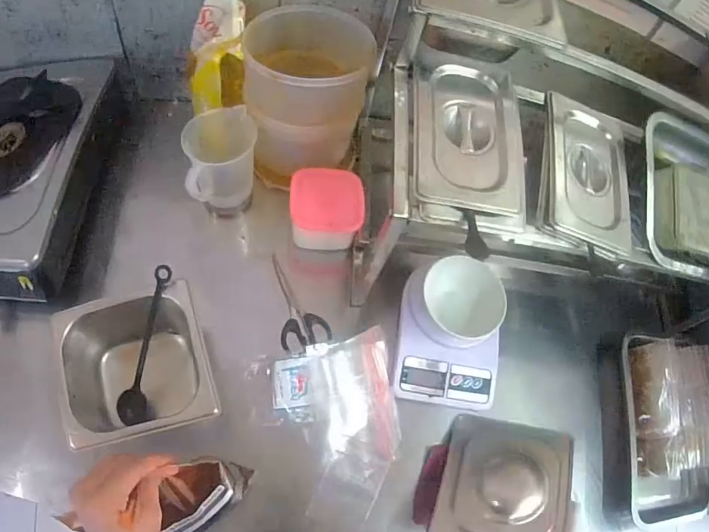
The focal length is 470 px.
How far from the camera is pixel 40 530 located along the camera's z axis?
0.953 metres

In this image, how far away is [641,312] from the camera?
63.9cm

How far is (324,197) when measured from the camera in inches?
23.69

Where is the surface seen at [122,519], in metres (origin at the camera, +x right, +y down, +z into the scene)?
(-0.159, 0.170, 0.255)

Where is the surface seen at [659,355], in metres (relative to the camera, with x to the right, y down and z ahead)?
(0.480, 0.122, 0.603)

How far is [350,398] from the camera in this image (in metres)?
0.553

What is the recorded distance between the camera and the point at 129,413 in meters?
0.486

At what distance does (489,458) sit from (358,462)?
163 millimetres

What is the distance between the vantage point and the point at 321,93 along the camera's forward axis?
1.994ft

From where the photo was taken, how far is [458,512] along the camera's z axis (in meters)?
0.467

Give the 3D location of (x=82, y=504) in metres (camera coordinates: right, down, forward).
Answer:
(-0.200, 0.170, 0.265)

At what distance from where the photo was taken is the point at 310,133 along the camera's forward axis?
0.621 meters

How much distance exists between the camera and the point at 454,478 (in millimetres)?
499

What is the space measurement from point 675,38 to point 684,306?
418 millimetres
